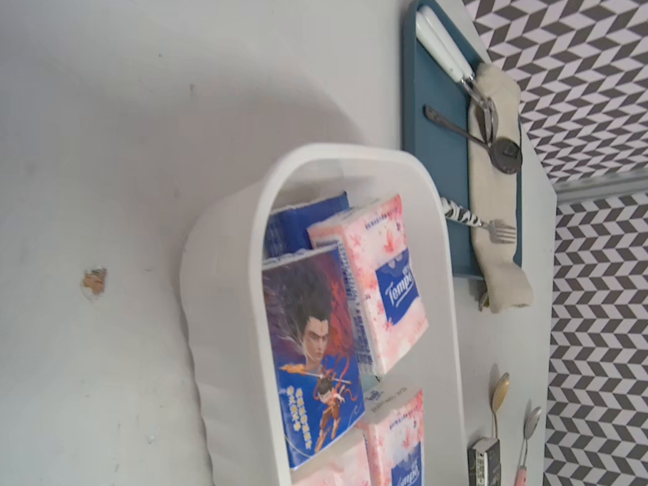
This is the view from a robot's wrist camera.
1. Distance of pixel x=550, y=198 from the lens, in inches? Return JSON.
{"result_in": 30.7}
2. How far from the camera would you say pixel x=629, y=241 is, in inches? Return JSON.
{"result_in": 31.5}
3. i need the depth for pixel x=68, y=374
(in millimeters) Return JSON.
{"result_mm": 140}
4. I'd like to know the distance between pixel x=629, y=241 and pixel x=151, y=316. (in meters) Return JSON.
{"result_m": 0.875}
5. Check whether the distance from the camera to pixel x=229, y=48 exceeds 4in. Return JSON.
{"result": true}
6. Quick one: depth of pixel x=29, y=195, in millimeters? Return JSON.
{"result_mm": 136}
